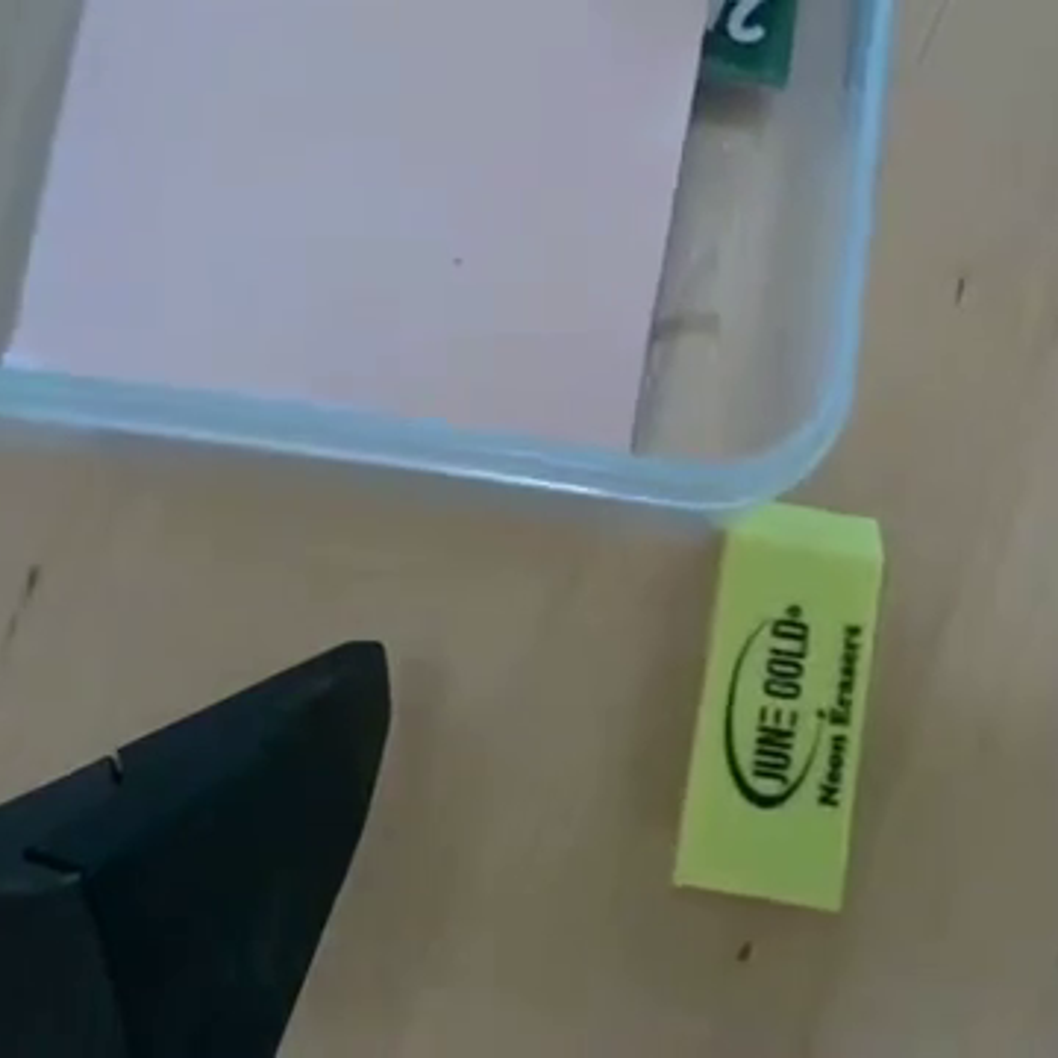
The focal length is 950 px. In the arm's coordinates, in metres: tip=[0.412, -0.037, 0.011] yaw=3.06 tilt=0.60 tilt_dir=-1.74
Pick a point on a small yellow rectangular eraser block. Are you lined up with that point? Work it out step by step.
Small yellow rectangular eraser block: pixel (783, 703)
Going straight down, the gripper lands at: (719, 710)
Offset right in the image ≈ 0.008 m
Offset up in the image ≈ 0.001 m
Image right, in the arm's axes = (cos(yaw), sin(yaw)) = (cos(3.06), sin(3.06)) = (-0.997, 0.082)
Image up, in the arm's axes = (-sin(yaw), cos(yaw)) = (-0.082, -0.997)
Move = offset right * image right + offset up * image up = 0.008 * (-0.997, 0.082) + 0.001 * (-0.082, -0.997) = (-0.008, 0.000) m
New position = tip + move = (0.412, -0.037) + (-0.008, 0.000) = (0.404, -0.037) m
Length of the move = sqrt((-0.008)^2 + 0.000^2) = 0.008 m
Lined up (within 0.02 m)? 0.008 < 0.02, so yes
